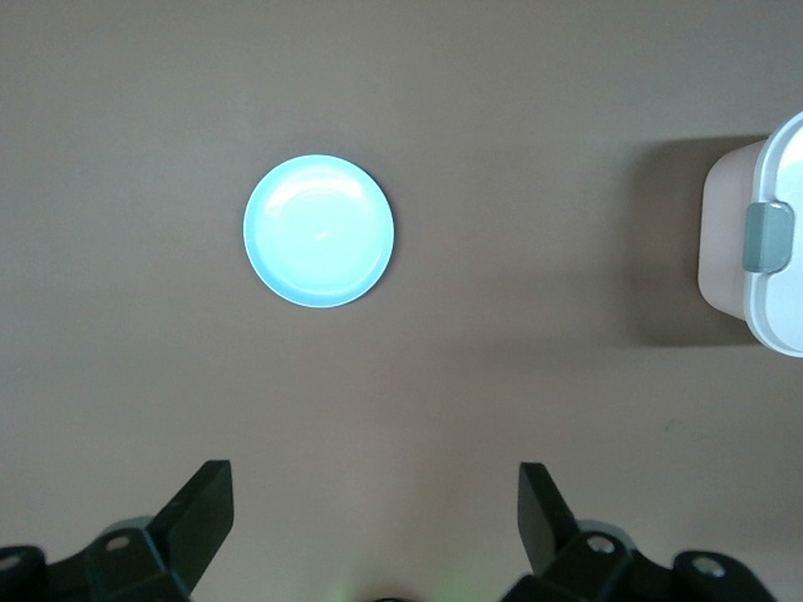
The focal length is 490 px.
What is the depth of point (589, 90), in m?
0.57
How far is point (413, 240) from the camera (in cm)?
60.9
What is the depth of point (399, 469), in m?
0.67
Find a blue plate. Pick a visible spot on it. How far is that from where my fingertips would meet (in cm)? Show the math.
Where the fingertips would meet: pixel (374, 490), depth ≈ 16.4 cm
Blue plate: pixel (319, 220), depth ≈ 60.3 cm
Ahead = object depth − fingertip depth = 60.3 − 16.4 = 43.9 cm
Right of the fingertips ≈ -9.6 cm
Down from the fingertips ≈ -16.9 cm
Total distance = √(ahead² + right² + down²) = √(43.9² + (-9.6)² + (-16.9)²) = 48.0 cm
